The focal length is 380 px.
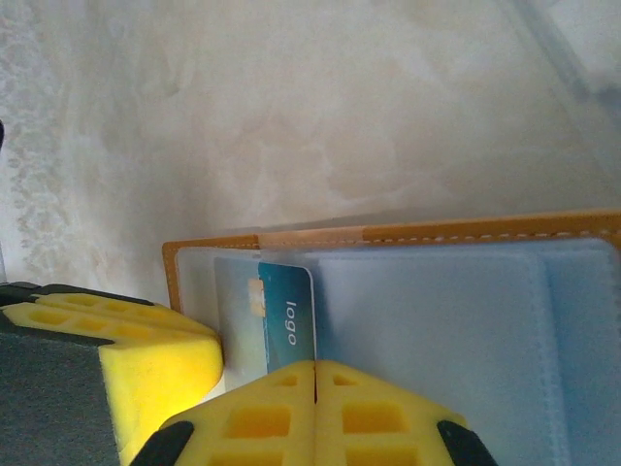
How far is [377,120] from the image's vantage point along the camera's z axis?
87 mm

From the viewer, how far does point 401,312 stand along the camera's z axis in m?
0.08

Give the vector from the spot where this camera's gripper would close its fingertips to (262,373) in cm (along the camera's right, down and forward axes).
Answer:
(-1.5, 0.6, 2.1)

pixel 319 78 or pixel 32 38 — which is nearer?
pixel 319 78

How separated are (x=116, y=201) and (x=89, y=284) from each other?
89mm

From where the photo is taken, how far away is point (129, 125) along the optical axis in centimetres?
17.6

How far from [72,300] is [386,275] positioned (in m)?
0.11

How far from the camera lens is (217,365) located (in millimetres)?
129

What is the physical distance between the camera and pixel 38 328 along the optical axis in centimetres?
10.3

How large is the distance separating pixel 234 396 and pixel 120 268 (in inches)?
6.57

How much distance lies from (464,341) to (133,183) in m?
0.17

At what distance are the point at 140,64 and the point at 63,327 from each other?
11.2 centimetres

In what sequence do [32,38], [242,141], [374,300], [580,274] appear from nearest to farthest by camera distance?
[580,274] → [374,300] → [242,141] → [32,38]

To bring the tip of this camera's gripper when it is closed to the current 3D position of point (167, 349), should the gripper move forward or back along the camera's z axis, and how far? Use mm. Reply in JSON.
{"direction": "forward", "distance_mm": 19}

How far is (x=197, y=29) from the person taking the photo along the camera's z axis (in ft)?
0.42

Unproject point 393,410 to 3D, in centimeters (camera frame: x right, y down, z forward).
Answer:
(1.5, 3.1, 6.9)

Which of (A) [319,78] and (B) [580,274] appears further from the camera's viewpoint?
(A) [319,78]

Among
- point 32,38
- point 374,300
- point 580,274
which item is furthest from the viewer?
point 32,38

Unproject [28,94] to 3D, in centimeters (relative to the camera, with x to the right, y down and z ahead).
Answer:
(-21.5, -10.9, 28.8)

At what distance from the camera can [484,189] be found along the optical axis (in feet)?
0.24

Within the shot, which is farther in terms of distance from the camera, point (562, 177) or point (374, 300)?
point (374, 300)

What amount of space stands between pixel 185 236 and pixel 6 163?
35.3 cm

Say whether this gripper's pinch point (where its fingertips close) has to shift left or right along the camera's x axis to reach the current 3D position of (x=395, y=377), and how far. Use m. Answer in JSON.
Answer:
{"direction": "right", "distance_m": 0.018}

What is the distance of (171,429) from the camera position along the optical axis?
6.1 cm

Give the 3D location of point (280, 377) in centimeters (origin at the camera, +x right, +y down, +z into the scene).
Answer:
(-0.6, 3.0, 8.1)

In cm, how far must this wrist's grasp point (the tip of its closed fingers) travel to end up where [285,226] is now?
4.4

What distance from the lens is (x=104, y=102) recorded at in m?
0.19
